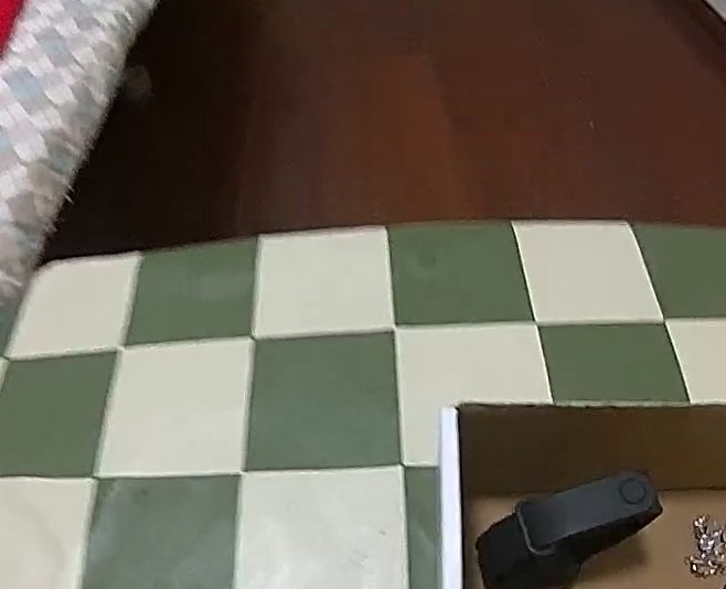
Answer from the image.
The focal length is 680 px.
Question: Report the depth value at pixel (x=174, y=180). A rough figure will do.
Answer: 1185 millimetres

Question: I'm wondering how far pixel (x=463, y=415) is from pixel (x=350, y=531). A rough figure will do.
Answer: 84 millimetres

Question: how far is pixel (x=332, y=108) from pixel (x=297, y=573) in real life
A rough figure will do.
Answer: 1134 millimetres

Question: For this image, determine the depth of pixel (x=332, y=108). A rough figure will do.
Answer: 1299 millimetres

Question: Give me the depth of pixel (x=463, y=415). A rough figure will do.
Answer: 248 millimetres

